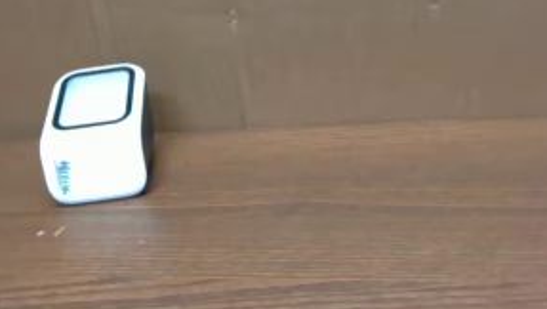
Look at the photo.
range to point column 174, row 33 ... 0.626 m
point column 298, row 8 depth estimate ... 0.588 m
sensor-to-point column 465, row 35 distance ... 0.570 m
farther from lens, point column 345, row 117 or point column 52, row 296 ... Point column 345, row 117
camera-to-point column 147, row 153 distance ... 0.559 m
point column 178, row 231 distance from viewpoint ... 0.489 m
